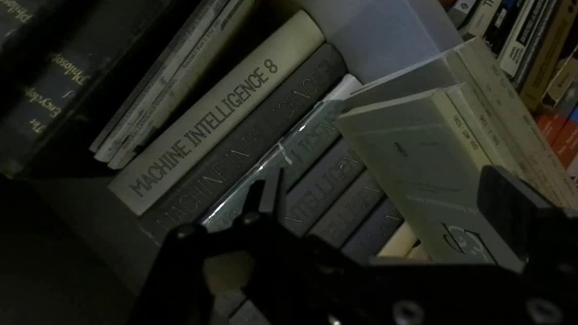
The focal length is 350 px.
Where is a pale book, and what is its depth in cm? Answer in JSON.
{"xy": [234, 97], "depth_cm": 34.5}
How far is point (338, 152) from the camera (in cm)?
36.7
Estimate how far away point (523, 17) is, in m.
0.449
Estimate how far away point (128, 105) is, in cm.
27.8
